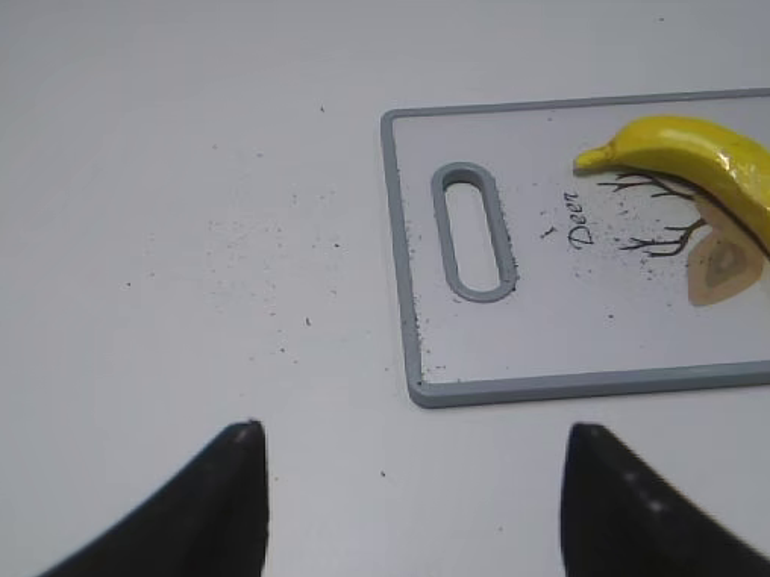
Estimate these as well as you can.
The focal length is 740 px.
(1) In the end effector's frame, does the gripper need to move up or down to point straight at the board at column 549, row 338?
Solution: down
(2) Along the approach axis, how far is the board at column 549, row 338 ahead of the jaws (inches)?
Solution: 10.1 in
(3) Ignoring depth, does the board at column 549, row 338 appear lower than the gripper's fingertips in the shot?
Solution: no
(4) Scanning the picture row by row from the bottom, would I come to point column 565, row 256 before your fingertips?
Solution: no
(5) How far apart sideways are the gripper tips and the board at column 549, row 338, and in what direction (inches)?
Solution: 2.9 in to the right
